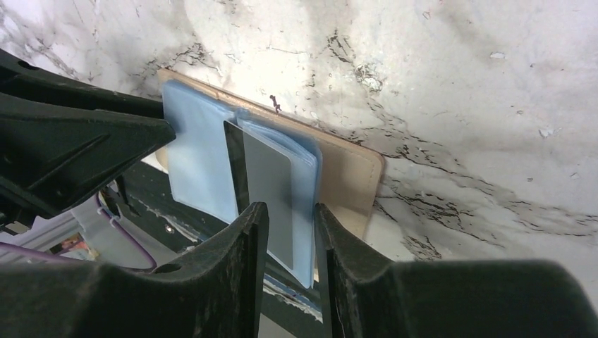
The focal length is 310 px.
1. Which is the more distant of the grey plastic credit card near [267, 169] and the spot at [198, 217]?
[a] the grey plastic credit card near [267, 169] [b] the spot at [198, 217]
[b]
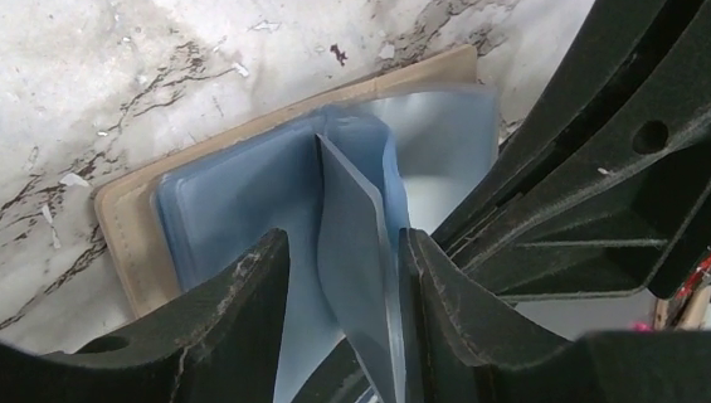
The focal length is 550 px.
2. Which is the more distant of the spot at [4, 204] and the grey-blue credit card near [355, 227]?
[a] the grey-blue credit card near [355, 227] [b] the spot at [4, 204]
[a]
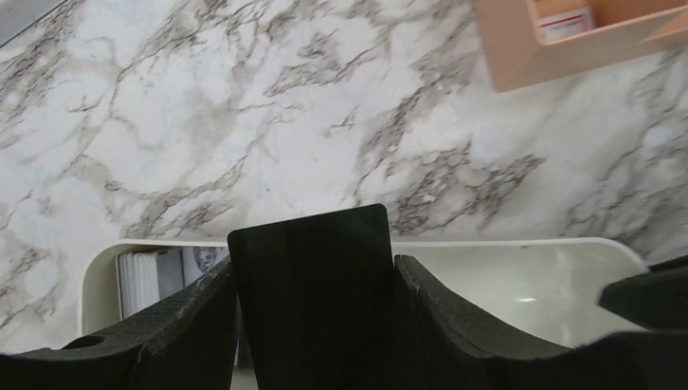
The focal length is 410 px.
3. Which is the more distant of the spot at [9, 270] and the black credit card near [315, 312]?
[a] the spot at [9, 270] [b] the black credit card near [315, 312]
[a]
